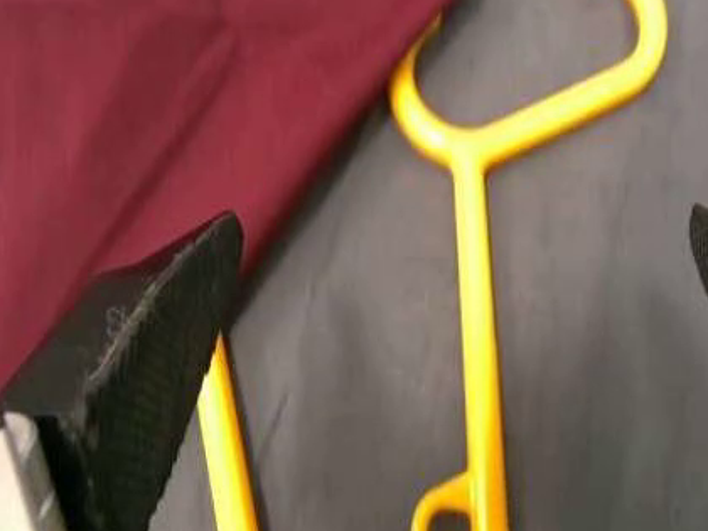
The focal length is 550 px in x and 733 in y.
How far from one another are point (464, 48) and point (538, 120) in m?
0.040

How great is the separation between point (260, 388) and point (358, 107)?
3.31 inches

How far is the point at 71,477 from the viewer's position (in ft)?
0.243

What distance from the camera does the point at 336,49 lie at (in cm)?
21.2

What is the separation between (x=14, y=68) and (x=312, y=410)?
0.148 meters

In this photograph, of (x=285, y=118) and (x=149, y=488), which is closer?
(x=149, y=488)

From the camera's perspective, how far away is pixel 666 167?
19.9 centimetres

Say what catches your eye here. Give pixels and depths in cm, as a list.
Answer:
- cloth (139, 27): 21.5 cm

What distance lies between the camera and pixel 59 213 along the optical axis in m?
0.204

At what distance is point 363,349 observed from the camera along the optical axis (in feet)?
0.639

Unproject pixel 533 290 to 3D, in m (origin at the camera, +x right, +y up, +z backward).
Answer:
(0.065, -0.007, -0.192)

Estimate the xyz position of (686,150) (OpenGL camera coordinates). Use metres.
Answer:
(0.132, 0.034, -0.200)

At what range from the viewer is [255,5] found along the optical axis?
0.710 ft

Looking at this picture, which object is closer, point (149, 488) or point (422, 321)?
point (149, 488)

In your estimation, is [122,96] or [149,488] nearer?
[149,488]

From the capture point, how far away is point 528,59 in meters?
0.214

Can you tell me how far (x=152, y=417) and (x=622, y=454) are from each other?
15.3cm

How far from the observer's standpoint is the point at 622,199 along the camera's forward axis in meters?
0.196
